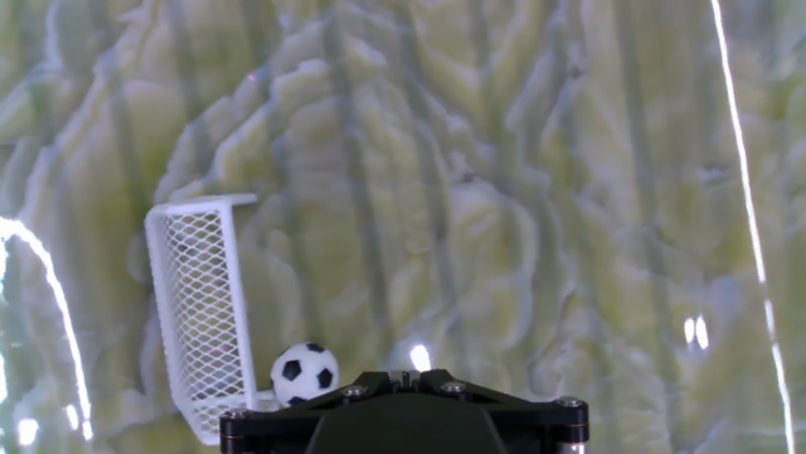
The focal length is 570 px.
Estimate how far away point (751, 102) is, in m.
0.32
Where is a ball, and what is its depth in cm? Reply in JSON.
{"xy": [306, 366], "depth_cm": 29.1}
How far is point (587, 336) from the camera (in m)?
0.33
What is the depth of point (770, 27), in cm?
31.7
